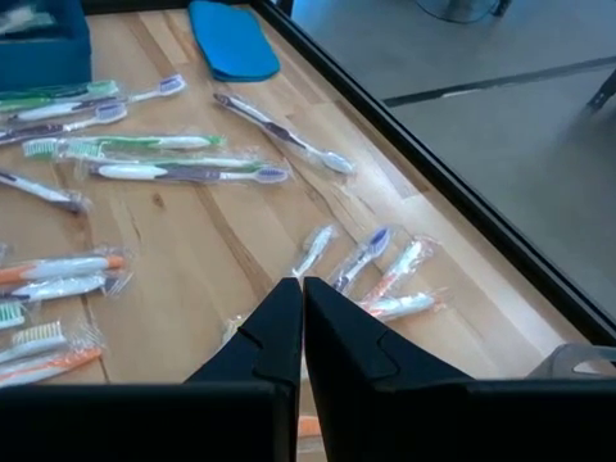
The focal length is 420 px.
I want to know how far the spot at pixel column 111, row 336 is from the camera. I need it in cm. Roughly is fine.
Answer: 28 cm
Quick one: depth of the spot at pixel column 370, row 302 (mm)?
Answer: 336 mm
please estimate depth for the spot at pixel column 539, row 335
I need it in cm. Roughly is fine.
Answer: 36 cm
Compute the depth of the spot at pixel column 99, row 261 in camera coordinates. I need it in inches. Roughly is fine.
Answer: 12 in
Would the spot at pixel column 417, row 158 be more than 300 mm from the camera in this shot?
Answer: Yes
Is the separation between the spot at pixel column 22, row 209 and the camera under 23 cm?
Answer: No
